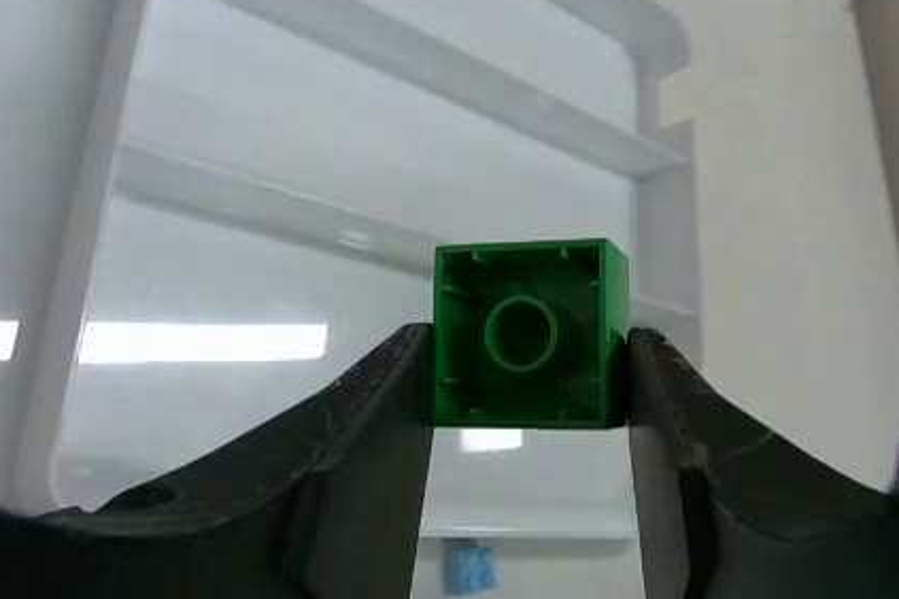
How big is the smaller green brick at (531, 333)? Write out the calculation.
Real size ≈ 3.3 cm
Opposite edges: (436, 333), (625, 333)
Size in the image = 625 - 436 = 189 px
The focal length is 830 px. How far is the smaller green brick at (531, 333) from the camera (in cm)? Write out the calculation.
Distance from the camera = focal length * real size / size in the image = 830 * 3.3 / 189 = 14.5 cm
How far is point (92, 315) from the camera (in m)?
0.24
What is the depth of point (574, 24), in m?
0.43
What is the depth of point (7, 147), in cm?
23.6
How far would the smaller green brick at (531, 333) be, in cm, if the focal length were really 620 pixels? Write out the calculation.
Distance from the camera = focal length * real size / size in the image = 620 * 3.3 / 189 = 10.8 cm
